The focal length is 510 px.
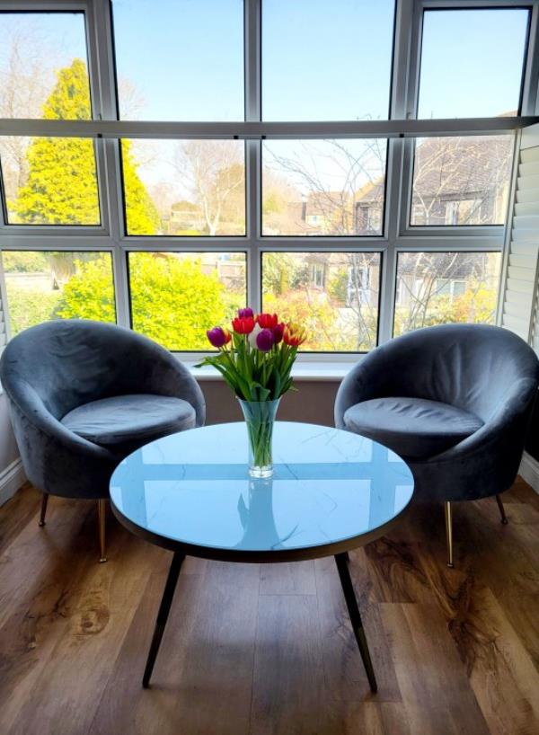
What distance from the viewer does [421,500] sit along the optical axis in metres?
1.92

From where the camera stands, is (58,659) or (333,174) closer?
(58,659)

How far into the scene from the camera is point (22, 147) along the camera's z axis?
2699 mm

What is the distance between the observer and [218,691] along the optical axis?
4.40 feet

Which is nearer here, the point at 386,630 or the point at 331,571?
the point at 386,630

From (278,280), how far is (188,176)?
2.44 feet

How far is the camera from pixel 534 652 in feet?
4.81

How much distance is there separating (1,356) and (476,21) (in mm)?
2783

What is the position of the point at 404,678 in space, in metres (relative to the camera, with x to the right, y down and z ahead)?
(0.37, 0.84, 1.38)

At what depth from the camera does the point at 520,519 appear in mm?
2197

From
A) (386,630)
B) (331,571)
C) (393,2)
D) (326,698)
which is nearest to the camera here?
(326,698)

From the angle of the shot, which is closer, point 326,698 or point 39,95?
point 326,698

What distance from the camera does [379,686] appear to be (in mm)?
1355

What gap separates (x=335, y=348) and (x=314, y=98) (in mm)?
1348

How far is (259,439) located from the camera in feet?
4.89

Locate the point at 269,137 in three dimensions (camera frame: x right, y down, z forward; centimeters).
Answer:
(0, -119, 262)

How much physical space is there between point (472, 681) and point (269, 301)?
81.0 inches

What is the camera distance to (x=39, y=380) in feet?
6.97

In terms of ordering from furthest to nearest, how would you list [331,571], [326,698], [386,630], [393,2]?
[393,2]
[331,571]
[386,630]
[326,698]

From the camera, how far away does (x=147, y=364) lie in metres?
2.42

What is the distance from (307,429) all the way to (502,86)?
2127mm

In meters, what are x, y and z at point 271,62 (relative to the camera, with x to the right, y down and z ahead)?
(0.01, -1.59, 2.65)

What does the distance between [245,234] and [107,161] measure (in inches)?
32.4
